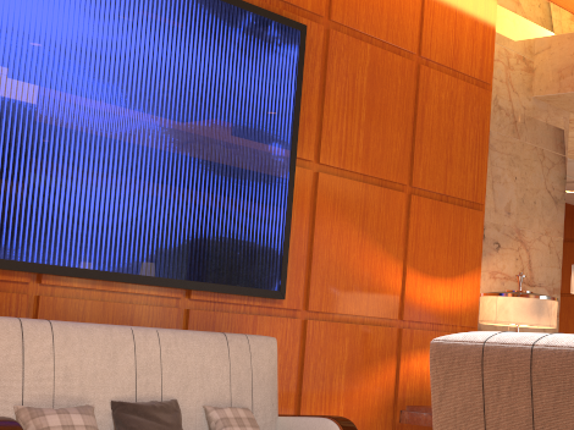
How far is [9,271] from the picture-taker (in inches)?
181

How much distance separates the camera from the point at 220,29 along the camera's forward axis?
17.6 feet

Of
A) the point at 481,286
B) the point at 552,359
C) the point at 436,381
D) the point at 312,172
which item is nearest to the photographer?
the point at 552,359

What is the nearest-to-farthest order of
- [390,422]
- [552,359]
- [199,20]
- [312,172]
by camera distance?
[552,359] < [199,20] < [312,172] < [390,422]

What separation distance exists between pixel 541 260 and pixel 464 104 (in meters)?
1.40

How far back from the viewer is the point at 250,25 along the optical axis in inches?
216

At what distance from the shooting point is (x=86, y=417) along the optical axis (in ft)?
14.1

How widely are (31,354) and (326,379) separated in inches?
78.3

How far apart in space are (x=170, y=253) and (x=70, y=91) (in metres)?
0.87

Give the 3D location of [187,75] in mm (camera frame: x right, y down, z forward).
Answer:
(-463, -659, 5200)

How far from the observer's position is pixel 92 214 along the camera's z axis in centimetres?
481

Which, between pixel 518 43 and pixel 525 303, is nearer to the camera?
pixel 525 303

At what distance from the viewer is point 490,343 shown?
198cm

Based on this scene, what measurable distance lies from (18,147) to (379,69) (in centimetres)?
239

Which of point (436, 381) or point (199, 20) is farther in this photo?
point (199, 20)

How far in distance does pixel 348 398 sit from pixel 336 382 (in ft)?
0.46

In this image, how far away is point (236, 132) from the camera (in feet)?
17.7

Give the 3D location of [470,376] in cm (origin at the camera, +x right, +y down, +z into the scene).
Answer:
(35, 31, 202)

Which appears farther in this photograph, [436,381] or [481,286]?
[481,286]

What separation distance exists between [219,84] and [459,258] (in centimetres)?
220

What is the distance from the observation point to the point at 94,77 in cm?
484

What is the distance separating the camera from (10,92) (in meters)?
4.56

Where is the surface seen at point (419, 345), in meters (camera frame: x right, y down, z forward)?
(0.79, 0.78, 6.44)
